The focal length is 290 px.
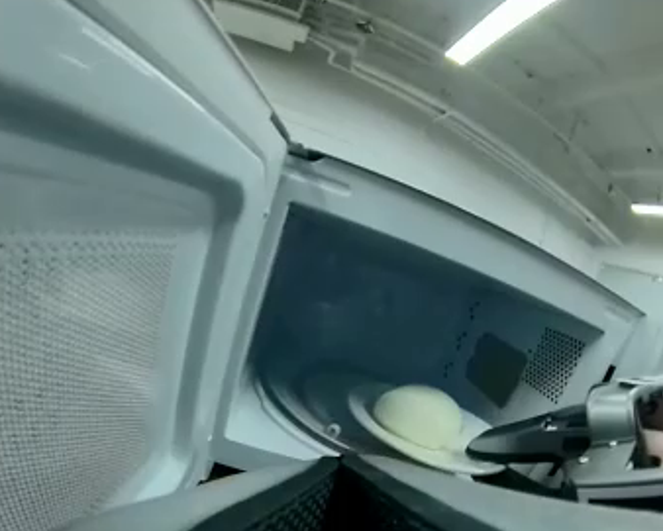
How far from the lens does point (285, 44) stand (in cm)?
295.7

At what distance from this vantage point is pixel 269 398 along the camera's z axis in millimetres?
259

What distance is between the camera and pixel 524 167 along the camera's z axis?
3.27m

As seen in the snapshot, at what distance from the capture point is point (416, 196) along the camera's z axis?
17.9cm

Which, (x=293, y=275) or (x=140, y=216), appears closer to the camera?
(x=140, y=216)

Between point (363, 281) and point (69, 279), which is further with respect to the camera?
point (363, 281)

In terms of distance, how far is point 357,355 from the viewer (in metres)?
0.47

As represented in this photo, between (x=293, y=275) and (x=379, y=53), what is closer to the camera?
(x=293, y=275)

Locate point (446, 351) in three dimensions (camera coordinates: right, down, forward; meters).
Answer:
(0.188, 0.138, 0.449)

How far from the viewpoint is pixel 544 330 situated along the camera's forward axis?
26.9cm

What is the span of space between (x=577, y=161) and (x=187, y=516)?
4.79 meters

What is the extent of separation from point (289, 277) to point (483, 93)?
375.9 centimetres

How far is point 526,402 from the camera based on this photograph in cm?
25.4

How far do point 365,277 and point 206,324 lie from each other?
34.1 centimetres

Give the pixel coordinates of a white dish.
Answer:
[397,437]

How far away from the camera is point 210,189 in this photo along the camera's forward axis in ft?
0.37

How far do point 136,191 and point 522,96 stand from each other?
4.37 metres

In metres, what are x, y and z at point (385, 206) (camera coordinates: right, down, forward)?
(0.032, -0.036, 0.180)
